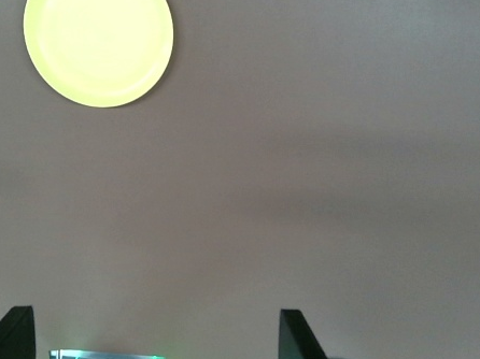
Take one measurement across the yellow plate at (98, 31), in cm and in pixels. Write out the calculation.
Real size ≈ 18.5 cm
Edges: (24, 29), (172, 29)
Size in the image = 172 - 24 = 148 px
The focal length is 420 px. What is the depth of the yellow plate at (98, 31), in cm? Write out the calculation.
Distance from the camera = focal length * real size / size in the image = 420 * 18.5 / 148 = 52.5 cm
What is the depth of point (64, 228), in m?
0.627
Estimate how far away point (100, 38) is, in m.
0.533
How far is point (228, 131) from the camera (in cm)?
58.1
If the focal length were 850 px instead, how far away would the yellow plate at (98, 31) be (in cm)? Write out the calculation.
Distance from the camera = focal length * real size / size in the image = 850 * 18.5 / 148 = 106.2 cm
